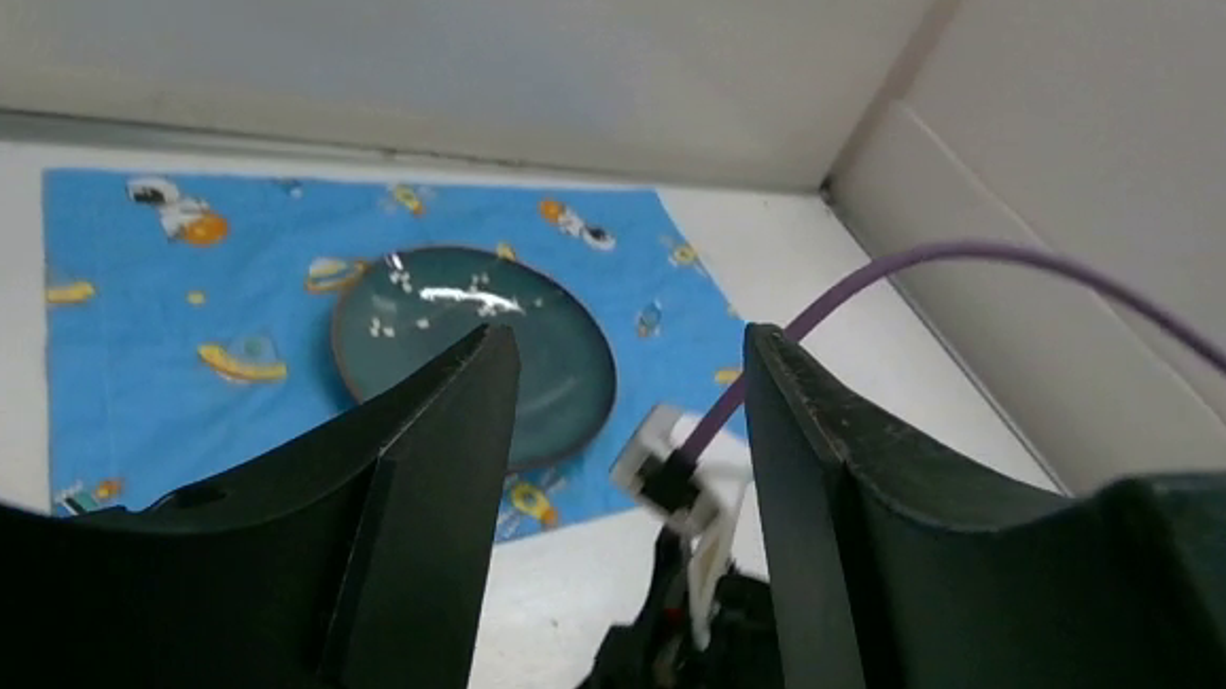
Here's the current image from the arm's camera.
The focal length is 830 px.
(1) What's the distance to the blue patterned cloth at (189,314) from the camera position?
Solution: 21.8 in
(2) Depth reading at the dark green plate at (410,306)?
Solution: 24.8 in
